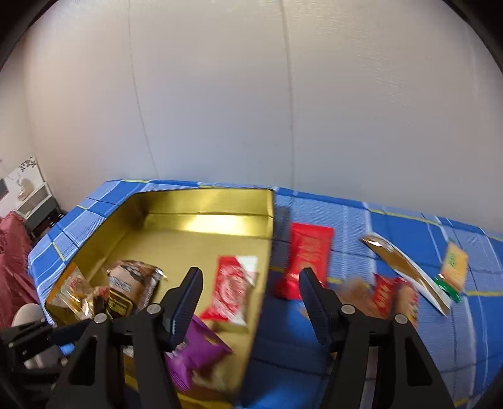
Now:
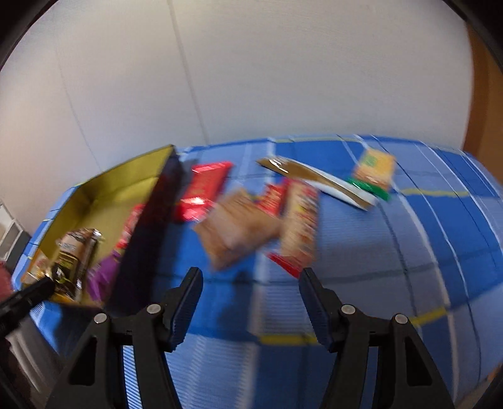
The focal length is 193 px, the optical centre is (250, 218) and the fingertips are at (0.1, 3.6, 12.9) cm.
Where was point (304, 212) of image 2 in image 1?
[413, 321]
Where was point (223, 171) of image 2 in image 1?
[328, 240]
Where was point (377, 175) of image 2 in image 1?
[456, 277]
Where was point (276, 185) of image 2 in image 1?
[387, 281]
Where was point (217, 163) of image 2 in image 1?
[319, 226]
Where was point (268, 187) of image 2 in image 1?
[377, 279]
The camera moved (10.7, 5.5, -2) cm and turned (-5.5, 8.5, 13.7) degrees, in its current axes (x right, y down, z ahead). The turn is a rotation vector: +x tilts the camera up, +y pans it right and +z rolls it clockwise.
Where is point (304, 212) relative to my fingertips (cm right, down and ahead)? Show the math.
Match in image 1: (413, 321)
Lens distortion: too large to triangulate
Estimated depth ≈ 16.5 cm
Right of the camera = (x - centre x) × depth / focal length = (304 - 250) × 16.5 / 193 = 4.6 cm
Down from the camera = (y - centre y) × depth / focal length = (212 - 218) × 16.5 / 193 = -0.5 cm
Offset = (right, down, depth) - fingertips = (4.6, -0.5, 16.5) - (0.1, 3.6, 12.9) = (4.5, -4.1, 3.6) cm
Between the fingers? no
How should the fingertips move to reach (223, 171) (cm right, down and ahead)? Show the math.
Match in image 1: (328, 240)
Lens distortion: too large to triangulate
Estimated depth ≈ 26.7 cm
Right of the camera ≈ -3.9 cm
Down from the camera ≈ -6.8 cm
Offset = (right, down, depth) - fingertips = (-3.9, -6.8, 26.7) - (0.1, 3.6, 12.9) = (-4.0, -10.4, 13.8) cm
Between the fingers? no
